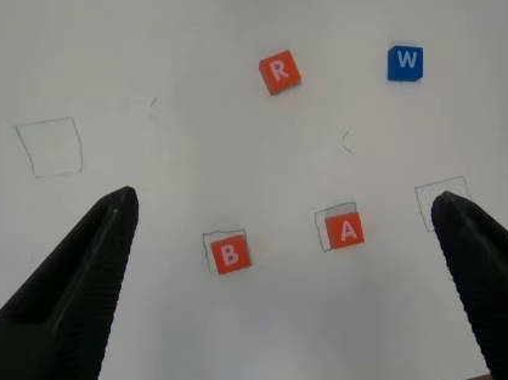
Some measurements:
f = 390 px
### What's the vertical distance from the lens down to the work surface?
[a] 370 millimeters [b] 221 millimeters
a

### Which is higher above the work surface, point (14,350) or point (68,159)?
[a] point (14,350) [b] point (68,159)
a

